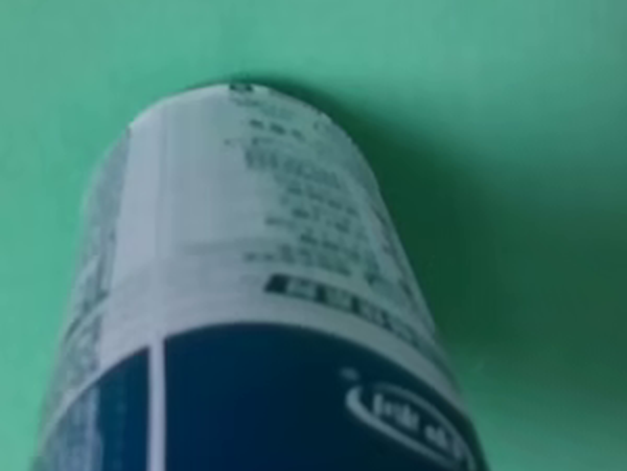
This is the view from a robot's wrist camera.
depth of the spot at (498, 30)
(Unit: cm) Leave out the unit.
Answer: 22.7
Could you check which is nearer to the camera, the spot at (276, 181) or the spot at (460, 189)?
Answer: spot at (276, 181)
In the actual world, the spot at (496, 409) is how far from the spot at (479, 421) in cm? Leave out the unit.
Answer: 0.4
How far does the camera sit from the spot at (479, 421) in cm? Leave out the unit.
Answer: 25.1
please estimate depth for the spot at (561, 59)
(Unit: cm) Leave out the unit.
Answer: 22.9
